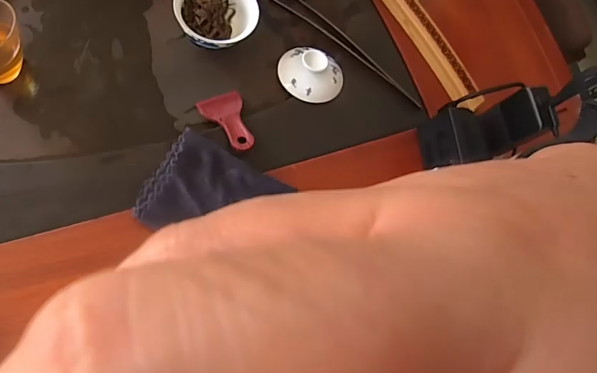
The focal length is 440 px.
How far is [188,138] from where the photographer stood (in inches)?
16.88

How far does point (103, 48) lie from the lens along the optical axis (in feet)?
1.44

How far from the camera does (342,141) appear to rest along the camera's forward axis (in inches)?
18.77

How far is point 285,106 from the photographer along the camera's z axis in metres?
0.49

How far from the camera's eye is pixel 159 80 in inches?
18.00

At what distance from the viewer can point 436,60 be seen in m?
0.57

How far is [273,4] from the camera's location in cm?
52.4

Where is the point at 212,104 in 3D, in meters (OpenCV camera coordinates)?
(-0.091, -0.088, 0.463)

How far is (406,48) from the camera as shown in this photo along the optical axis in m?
0.57

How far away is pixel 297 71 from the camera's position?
49.2 centimetres
